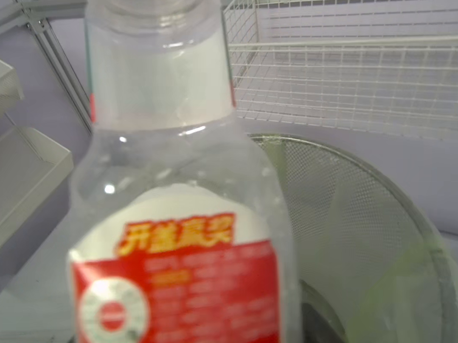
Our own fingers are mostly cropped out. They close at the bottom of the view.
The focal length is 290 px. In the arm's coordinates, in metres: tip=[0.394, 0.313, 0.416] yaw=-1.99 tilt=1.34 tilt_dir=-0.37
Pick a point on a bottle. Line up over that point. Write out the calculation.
Bottle: pixel (182, 260)
Where the gripper would land: (203, 320)
Gap right in the image: about 0.006 m (measured in the arm's xy plane; from this camera angle, the point appears left of the landing spot)
Gap up in the image: about -0.009 m (measured in the arm's xy plane; from this camera angle, the point appears above the landing spot)
Image right, in the arm's axes = (cos(yaw), sin(yaw)) = (cos(-1.99), sin(-1.99)) = (-0.407, -0.913)
Image up, in the arm's axes = (-sin(yaw), cos(yaw)) = (0.913, -0.407)
Move = gap right * image right + gap up * image up = 0.006 * (-0.407, -0.913) + (-0.009) * (0.913, -0.407) = (-0.011, -0.002) m
New position = tip + move = (0.394, 0.313) + (-0.011, -0.002) = (0.383, 0.311) m
Distance to move = sqrt((-0.011)^2 + (-0.002)^2) = 0.011 m
Already lined up (within 0.02 m)? 0.011 < 0.02, so yes
